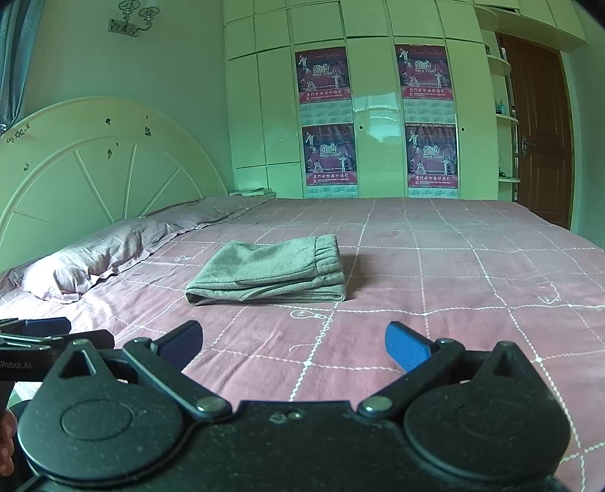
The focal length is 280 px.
Would you say the point at (516, 209) sits under 60 centimetres away from the camera?
Options: No | Yes

No

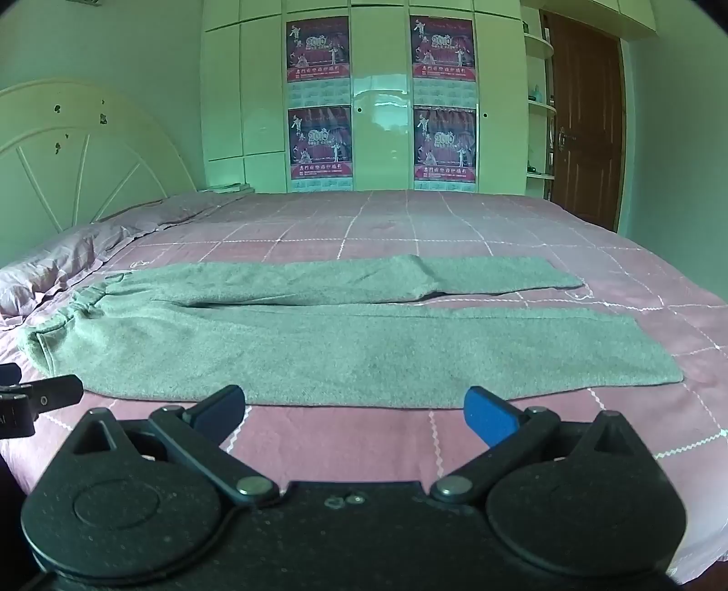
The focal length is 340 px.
Would you say the point at (588, 77) sits under 97 centimetres away from the camera?
Options: Yes | No

No

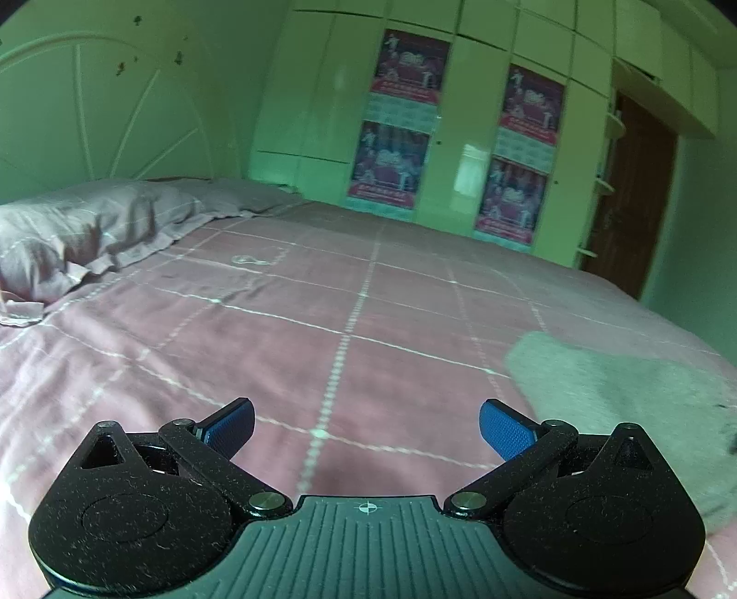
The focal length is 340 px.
Would you say the point at (547, 201) sits under 400 centimetres away from the camera?
Options: No | Yes

Yes

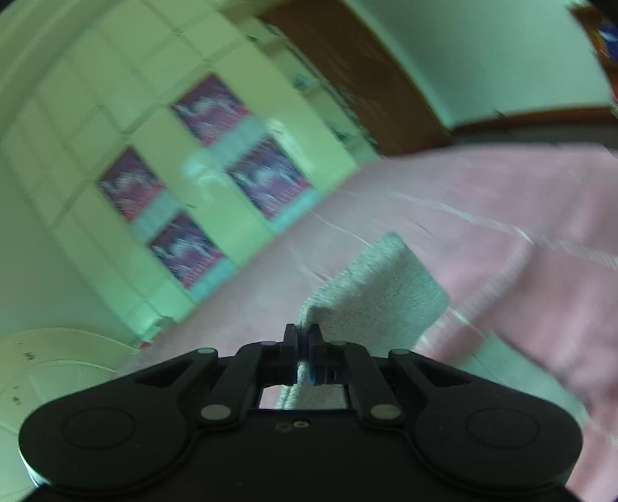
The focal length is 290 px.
Would you say the point at (92, 129) sits under 70 centimetres away from the camera?
Options: No | Yes

No

